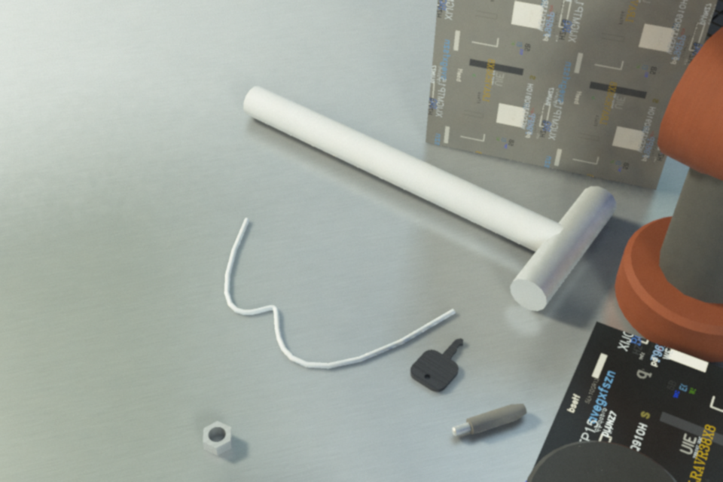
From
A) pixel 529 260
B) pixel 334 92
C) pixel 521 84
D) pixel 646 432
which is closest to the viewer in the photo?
pixel 646 432

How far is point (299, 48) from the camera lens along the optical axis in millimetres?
854

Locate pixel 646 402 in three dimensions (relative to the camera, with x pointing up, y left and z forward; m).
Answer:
(-0.095, -0.167, 0.572)

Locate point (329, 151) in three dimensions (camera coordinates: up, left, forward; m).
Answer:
(0.069, 0.024, 0.744)

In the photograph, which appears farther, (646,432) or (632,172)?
(632,172)

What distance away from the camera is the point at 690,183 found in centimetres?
57.8

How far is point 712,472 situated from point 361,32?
1.636 feet

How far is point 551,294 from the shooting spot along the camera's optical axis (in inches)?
25.24

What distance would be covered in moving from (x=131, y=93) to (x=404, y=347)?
340 mm

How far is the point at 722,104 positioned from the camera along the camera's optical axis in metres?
0.522

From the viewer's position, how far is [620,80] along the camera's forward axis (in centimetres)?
67.8

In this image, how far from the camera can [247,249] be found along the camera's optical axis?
0.685 meters

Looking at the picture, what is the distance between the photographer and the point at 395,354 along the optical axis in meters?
0.623

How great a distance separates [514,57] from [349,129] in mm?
135

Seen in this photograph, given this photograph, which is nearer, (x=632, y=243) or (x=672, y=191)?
(x=632, y=243)

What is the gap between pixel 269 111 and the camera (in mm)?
761

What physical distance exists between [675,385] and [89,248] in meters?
0.400
